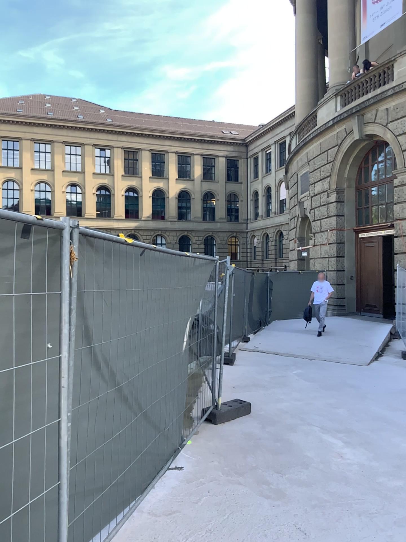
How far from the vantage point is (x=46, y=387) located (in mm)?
2410

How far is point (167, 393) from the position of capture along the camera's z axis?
4.25 meters

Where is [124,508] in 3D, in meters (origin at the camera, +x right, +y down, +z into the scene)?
(-0.54, 1.69, 3.15)

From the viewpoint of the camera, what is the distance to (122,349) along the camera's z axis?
3.29m

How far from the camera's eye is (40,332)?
2.25m

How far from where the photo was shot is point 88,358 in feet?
8.62

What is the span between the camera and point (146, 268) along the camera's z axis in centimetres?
347

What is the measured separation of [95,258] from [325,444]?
3.38 meters

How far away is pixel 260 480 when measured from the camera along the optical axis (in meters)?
3.81

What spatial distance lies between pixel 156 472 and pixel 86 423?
1218mm

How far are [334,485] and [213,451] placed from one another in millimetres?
1159

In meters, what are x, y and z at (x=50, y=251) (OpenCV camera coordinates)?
(-0.72, -0.06, 2.14)

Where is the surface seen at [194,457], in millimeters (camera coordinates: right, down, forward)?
(-71, 1787, 4207)

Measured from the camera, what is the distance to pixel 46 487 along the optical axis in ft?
7.83

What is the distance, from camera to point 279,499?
3502 millimetres

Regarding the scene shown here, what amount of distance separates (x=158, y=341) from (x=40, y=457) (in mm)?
1735
